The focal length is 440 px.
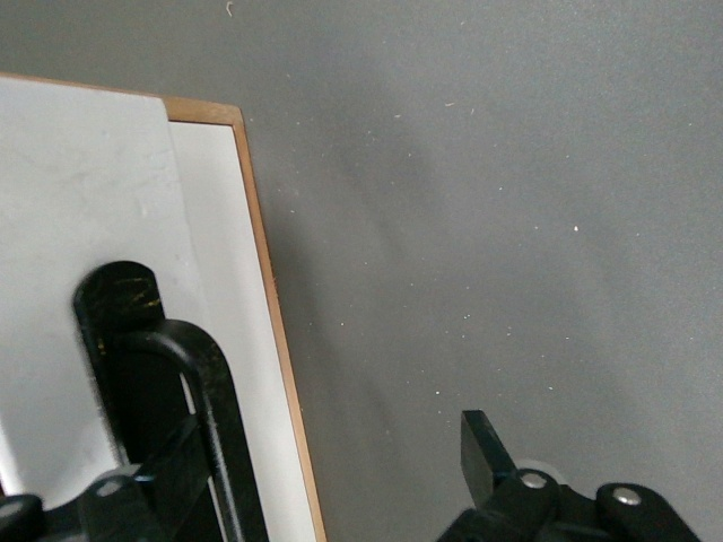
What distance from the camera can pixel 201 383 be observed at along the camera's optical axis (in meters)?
0.13

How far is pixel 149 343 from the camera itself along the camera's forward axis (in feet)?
0.44

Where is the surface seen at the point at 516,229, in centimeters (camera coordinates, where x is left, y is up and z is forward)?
(-8.3, 2.5, 23.9)

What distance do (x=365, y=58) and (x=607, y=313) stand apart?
0.632 feet

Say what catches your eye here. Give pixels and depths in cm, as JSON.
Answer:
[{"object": "black handle", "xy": [170, 361], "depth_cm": 13.8}]

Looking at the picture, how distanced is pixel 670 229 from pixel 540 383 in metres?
0.11

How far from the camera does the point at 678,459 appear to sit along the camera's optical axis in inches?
9.52

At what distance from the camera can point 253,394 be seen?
0.27m

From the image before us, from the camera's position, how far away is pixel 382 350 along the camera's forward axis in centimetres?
28.8

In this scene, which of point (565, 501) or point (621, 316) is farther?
point (621, 316)

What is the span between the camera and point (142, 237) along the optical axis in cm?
14.8

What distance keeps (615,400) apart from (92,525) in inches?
9.91

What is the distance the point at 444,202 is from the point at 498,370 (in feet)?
0.35

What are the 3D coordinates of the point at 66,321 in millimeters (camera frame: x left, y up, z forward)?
(87, -13, 126)

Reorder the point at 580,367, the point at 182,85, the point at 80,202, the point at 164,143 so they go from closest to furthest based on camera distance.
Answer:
the point at 80,202
the point at 164,143
the point at 580,367
the point at 182,85

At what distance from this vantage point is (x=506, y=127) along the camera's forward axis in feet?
0.75

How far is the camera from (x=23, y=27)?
1.045ft

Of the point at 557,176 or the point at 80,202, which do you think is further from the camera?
the point at 557,176
